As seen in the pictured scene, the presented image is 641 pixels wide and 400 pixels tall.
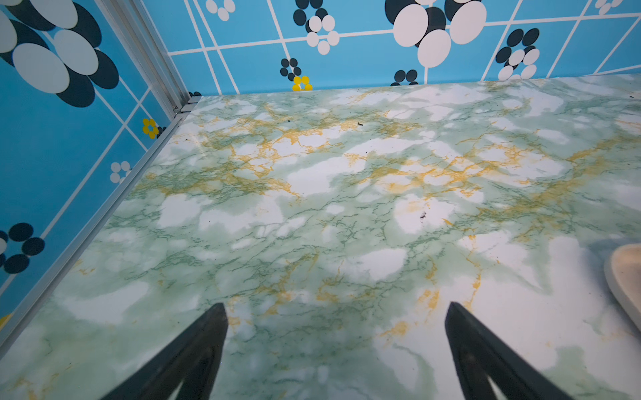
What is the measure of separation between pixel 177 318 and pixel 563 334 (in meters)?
0.27

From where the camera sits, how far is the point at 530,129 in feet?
0.95

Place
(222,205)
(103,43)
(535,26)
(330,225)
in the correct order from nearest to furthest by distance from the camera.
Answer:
(330,225) → (222,205) → (103,43) → (535,26)

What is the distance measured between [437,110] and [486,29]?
0.576 feet

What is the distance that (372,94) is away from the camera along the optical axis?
0.37 metres

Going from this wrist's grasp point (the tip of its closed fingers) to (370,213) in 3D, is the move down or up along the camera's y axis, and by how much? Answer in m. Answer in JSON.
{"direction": "up", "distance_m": 0.025}

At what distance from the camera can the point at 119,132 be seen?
33.1cm

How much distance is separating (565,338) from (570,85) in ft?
1.28

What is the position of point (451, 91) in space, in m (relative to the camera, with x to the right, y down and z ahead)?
(0.188, -0.140, 0.362)

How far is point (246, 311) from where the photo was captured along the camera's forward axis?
169 millimetres

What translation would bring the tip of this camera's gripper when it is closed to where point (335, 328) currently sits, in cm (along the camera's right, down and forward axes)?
(0.2, 4.4, 6.5)

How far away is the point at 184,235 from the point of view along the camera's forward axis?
21.4cm

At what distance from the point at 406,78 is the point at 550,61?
0.26m

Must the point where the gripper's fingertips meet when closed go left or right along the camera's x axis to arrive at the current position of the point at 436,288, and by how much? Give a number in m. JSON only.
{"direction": "right", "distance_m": 0.079}

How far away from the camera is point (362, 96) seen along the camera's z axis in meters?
0.37

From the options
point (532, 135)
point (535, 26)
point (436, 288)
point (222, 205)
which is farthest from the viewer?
point (535, 26)

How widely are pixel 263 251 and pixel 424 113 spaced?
0.28m

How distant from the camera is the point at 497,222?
205 mm

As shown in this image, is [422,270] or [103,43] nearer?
[422,270]

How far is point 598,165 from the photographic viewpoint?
0.798 feet

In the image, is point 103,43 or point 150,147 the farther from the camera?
point 150,147

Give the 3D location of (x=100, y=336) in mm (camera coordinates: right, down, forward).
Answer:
(-170, 103, 163)

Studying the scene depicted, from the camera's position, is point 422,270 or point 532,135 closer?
point 422,270

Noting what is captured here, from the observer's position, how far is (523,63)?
40.5 cm

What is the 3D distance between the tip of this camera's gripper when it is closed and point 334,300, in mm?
83

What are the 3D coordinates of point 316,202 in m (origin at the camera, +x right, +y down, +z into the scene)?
(-0.019, 0.016, 0.232)

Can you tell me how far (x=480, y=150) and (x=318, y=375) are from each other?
27.1 cm
